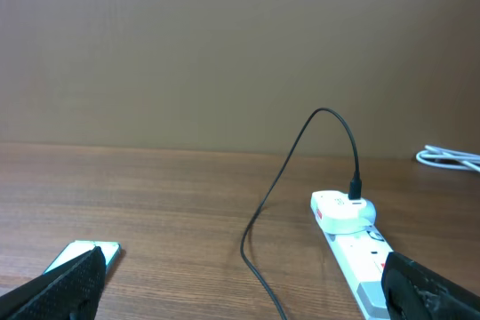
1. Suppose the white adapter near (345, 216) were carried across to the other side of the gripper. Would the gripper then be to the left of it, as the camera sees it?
no
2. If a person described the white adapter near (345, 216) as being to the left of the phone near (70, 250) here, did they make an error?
yes
